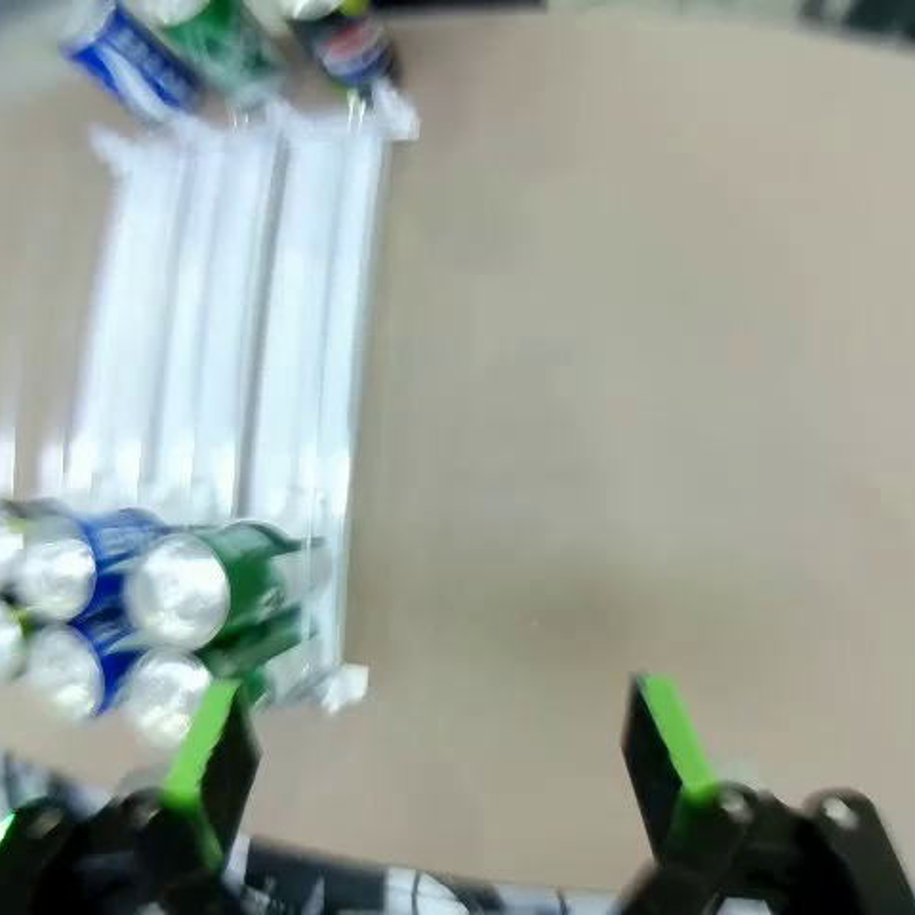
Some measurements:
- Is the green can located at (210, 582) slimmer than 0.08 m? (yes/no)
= yes
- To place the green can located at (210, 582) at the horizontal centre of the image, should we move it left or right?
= right
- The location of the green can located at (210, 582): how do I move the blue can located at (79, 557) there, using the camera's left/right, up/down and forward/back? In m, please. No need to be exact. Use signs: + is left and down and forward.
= (-0.08, 0.01, -0.02)
